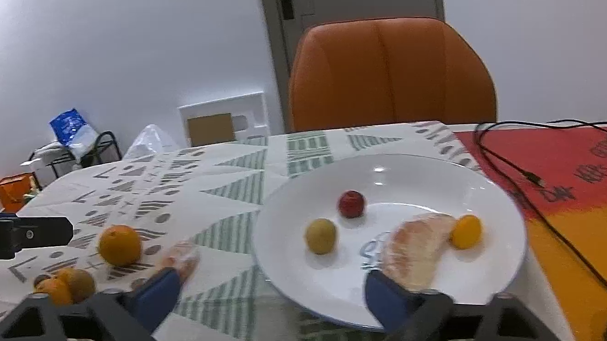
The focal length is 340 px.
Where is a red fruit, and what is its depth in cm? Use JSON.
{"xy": [350, 206], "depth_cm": 29.1}
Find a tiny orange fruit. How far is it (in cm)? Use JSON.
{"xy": [118, 245], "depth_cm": 28.9}
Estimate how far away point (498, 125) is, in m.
0.443
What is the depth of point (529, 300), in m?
0.171
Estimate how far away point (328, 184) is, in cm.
31.2
